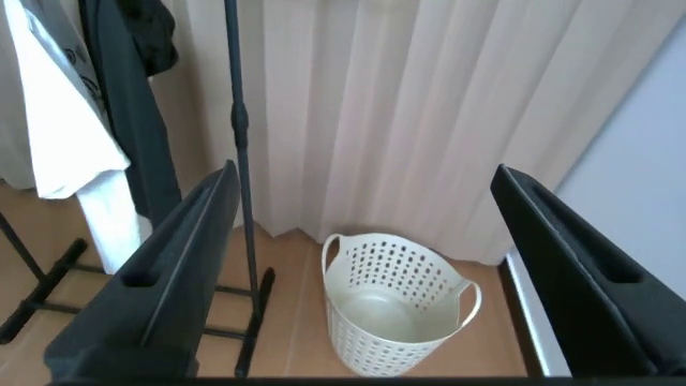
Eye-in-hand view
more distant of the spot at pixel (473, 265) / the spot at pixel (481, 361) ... the spot at pixel (473, 265)
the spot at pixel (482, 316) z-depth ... 4.5 feet
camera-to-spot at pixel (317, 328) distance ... 4.0 feet
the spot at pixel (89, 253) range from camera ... 4.4 feet
